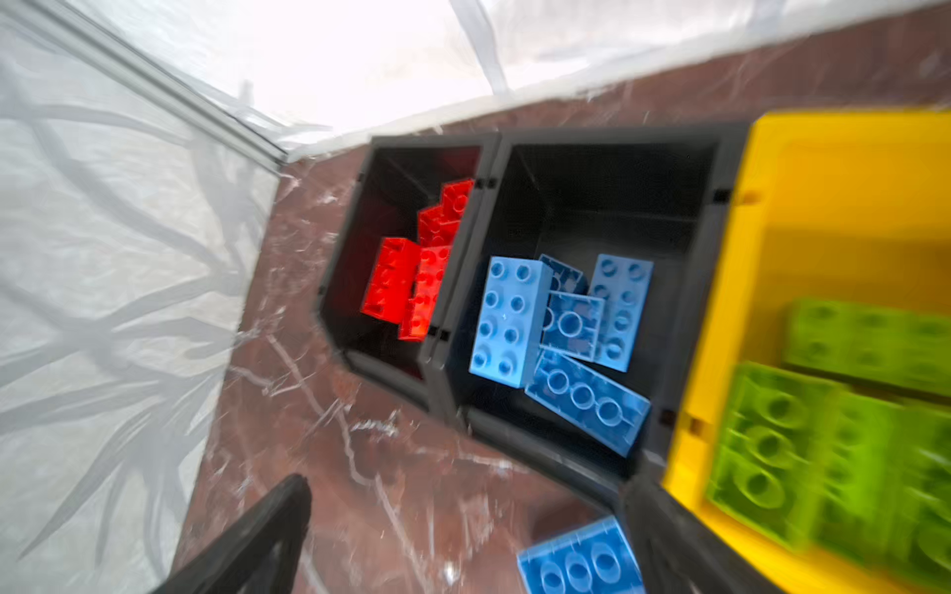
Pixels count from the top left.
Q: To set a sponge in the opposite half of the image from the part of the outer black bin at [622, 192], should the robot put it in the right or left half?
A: Left
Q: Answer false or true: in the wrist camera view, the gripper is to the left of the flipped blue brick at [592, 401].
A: True
